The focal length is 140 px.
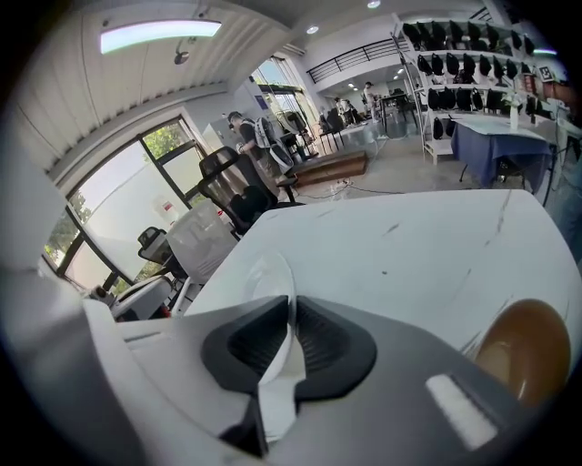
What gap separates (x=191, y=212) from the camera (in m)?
0.691

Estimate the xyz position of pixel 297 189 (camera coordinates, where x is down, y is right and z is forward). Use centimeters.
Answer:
(-76.9, 7.3, 262.8)

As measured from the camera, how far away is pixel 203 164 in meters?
0.908

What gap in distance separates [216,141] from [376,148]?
2.790 metres

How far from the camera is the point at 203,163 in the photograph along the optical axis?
906 mm

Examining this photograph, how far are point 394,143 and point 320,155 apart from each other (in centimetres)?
166.4

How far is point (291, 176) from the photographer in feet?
9.337

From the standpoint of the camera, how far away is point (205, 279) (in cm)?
82.1

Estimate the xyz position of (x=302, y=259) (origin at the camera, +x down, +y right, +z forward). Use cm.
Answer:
(5.2, 1.4, 22.6)

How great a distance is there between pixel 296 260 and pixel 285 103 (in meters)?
5.665

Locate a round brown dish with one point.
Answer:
[523,359]

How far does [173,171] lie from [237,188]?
2.048 metres

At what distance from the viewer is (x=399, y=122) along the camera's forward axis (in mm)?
2351

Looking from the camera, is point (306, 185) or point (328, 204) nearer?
point (328, 204)

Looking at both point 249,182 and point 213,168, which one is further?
point 249,182

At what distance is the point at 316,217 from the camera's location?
0.298m

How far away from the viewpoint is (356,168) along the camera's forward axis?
76.18 inches

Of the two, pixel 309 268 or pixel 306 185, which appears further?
pixel 306 185
